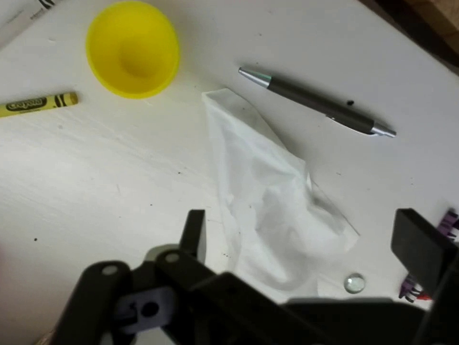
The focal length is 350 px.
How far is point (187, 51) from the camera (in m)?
0.26
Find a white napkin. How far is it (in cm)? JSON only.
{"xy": [289, 237], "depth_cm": 30.6}
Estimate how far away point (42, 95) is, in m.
0.26
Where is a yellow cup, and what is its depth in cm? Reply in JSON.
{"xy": [131, 40], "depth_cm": 25.0}
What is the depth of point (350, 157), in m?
0.29
